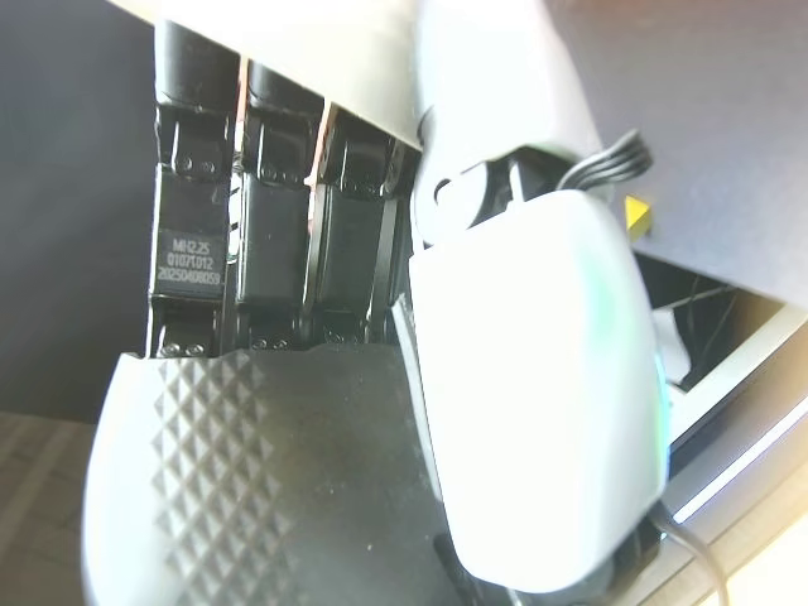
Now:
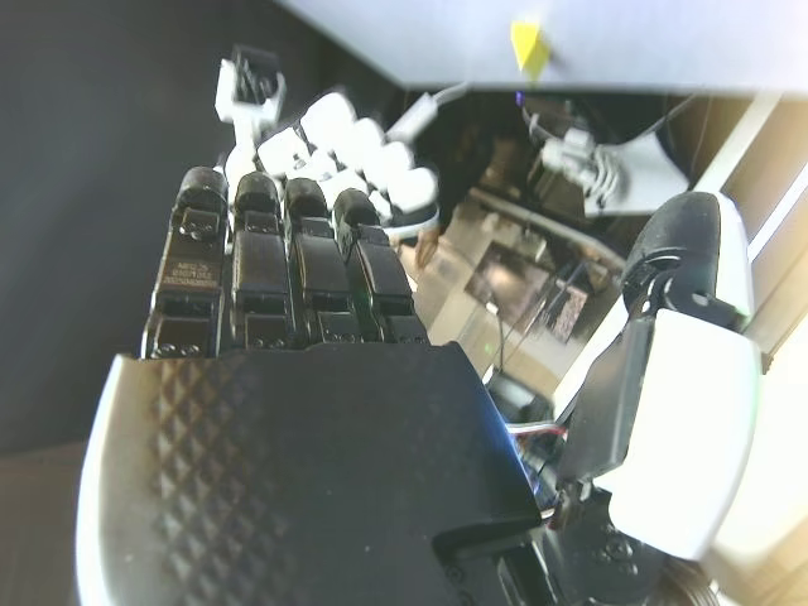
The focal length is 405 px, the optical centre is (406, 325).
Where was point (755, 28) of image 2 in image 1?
out of view
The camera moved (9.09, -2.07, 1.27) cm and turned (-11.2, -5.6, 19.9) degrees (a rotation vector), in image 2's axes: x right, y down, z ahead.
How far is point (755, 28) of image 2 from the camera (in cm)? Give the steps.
In image 1: out of view, so can't triangulate
Depth by eye ≈ 19.4 cm
